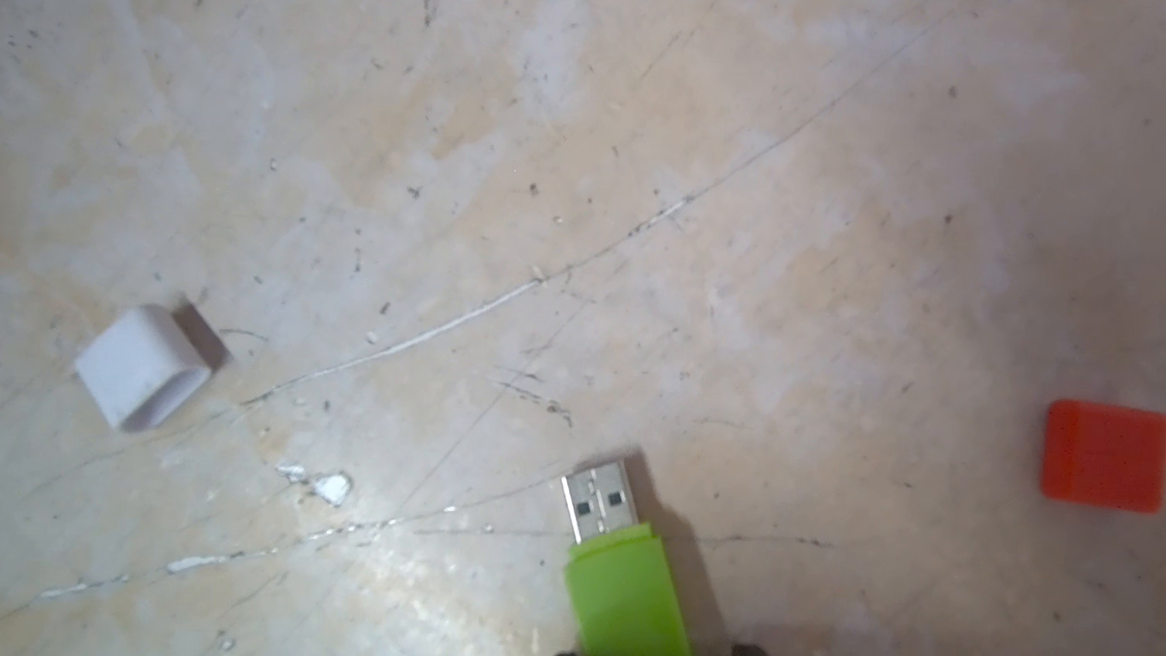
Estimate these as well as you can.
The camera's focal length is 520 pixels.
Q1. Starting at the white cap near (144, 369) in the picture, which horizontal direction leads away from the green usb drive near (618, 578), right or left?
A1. left

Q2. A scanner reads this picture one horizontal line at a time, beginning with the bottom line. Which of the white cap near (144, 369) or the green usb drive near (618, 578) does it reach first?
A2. the green usb drive

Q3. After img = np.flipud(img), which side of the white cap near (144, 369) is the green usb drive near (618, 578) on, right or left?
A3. right

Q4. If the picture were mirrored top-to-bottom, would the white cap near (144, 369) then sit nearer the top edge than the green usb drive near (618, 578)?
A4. no

